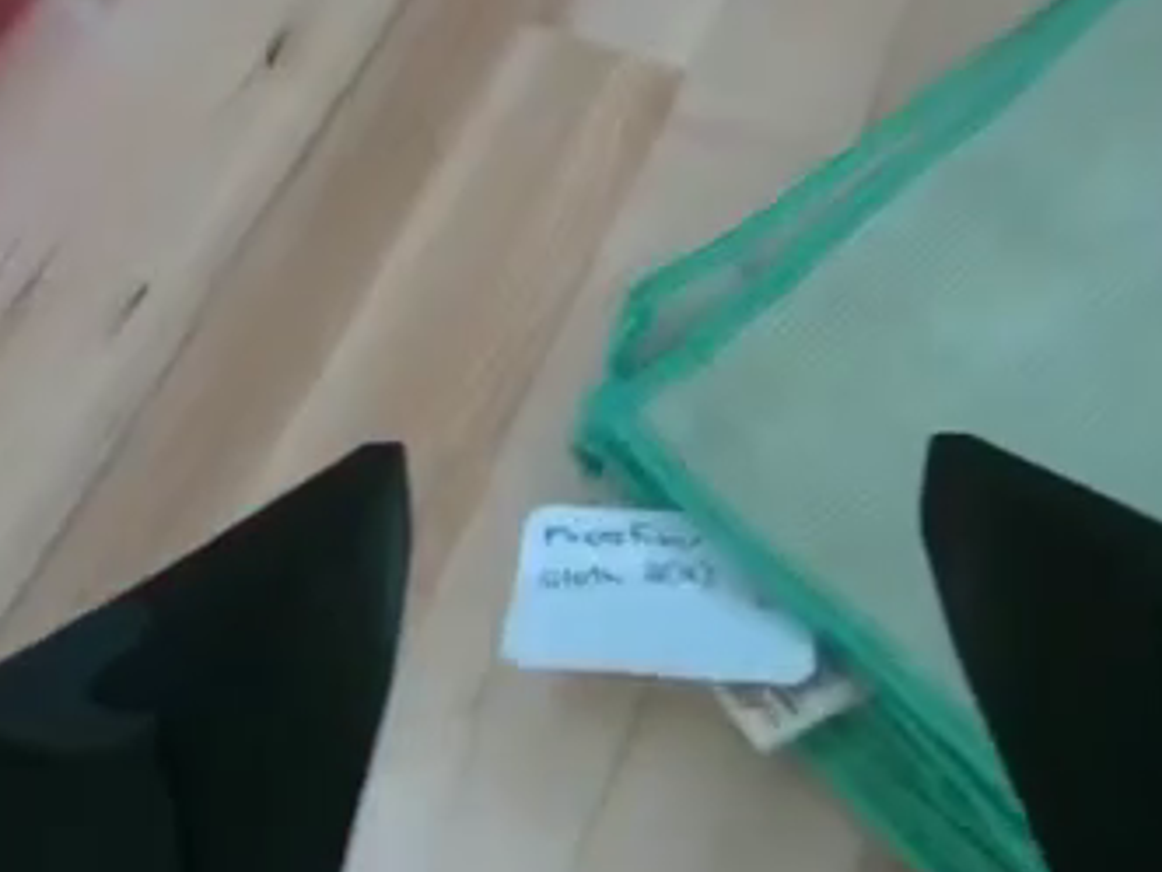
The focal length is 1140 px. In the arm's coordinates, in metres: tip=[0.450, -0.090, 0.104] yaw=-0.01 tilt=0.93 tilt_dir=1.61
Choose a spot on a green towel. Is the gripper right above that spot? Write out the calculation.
Green towel: at (1086, 267)
Going straight down, the gripper lands at: (651, 732)
Offset right in the image ≈ 0.095 m
Offset up in the image ≈ 0.089 m
Image right, in the arm's axes = (cos(yaw), sin(yaw)) = (cos(-0.01), sin(-0.01)) = (1.000, -0.010)
Image up, in the arm's axes = (-sin(yaw), cos(yaw)) = (0.010, 1.000)
Move = offset right × image right + offset up × image up = 0.095 × (1.000, -0.010) + 0.089 × (0.010, 1.000) = (0.096, 0.088) m
Goal = tip + move = (0.450, -0.090) + (0.096, 0.088) = (0.546, -0.002) m
Length of the move = √(0.096² + 0.088²) = 0.130 m
Lined up (within 0.02 m)? 0.130 ≥ 0.02, so no
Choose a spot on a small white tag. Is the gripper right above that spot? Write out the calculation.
Small white tag: at (635, 607)
Going straight down, the gripper lands at: (651, 732)
Offset right in the image ≈ -0.002 m
Offset up in the image ≈ 0.017 m
Image right, in the arm's axes = (cos(yaw), sin(yaw)) = (cos(-0.01), sin(-0.01)) = (1.000, -0.010)
Image up, in the arm's axes = (-sin(yaw), cos(yaw)) = (0.010, 1.000)
Move = offset right × image right + offset up × image up = -0.002 × (1.000, -0.010) + 0.017 × (0.010, 1.000) = (-0.002, 0.017) m
Goal = tip + move = (0.450, -0.090) + (-0.002, 0.017) = (0.448, -0.073) m
Length of the move = √((-0.002)² + 0.017²) = 0.017 m
Lined up (within 0.02 m)? 0.017 < 0.02, so yes
